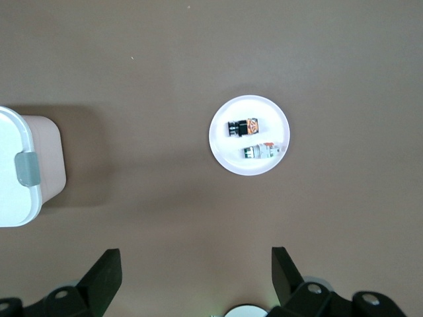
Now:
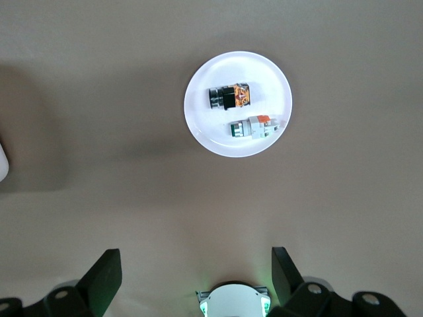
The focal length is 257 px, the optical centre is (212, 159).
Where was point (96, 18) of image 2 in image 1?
[152, 74]
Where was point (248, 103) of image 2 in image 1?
[257, 131]
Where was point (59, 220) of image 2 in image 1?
[95, 234]
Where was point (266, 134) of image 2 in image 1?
[271, 155]
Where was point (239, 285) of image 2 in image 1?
[251, 307]
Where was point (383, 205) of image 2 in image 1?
[375, 222]
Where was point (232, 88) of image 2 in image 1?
[245, 121]
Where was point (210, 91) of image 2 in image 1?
[229, 123]
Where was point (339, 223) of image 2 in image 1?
[339, 240]
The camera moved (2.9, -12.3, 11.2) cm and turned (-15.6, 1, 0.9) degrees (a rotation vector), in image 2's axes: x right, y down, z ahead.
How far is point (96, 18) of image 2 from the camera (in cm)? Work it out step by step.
In image 1: (152, 74)
Lens distortion: small
With the camera's turn undone = (152, 74) rotated by (15.6, -1, -0.9) degrees = (136, -13)
Disparity in x = 136 - 96 = 40 px
Pixels from centre = 136 - 212 = -76 px
Depth = (focal length · move right - pixels from centre · move ahead) / disparity = (257 · 2.9 - (-76) · 11.2) / 40 = (745.3 - (-851.2)) / 40 = 1596.5 / 40 = 39.9 cm
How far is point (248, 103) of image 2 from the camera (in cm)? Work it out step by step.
In image 1: (257, 131)
Lens distortion: small
With the camera's turn undone = (257, 131) rotated by (15.6, -1, -0.9) degrees = (254, 56)
Disparity in y = 56 - 103 = -47 px
Pixels from centre = 56 - 159 = -103 px
Depth = (focal length · move down - pixels from centre · move ahead) / disparity = (257 · (-12.3) - (-103) · 11.2) / (-47) = (-3161.1 - (-1153.6)) / (-47) = -2007.5 / (-47) = 42.7 cm
